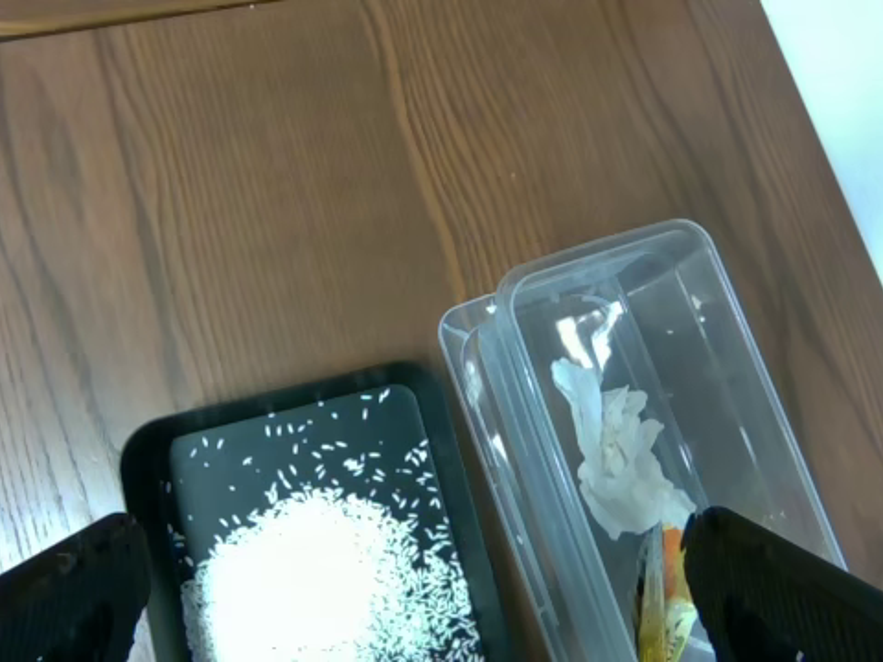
Prompt: By how much, and which way, is the shallow black rectangular tray at 148,447 off to the side of the gripper?
[A] 0.160 m left
[B] 0.160 m right
Response: A

Prompt: Given the gripper's current pointing direction, how far ahead of the fingertips is the shallow black rectangular tray at 148,447?
[A] 0.223 m
[B] 0.368 m
Response: A

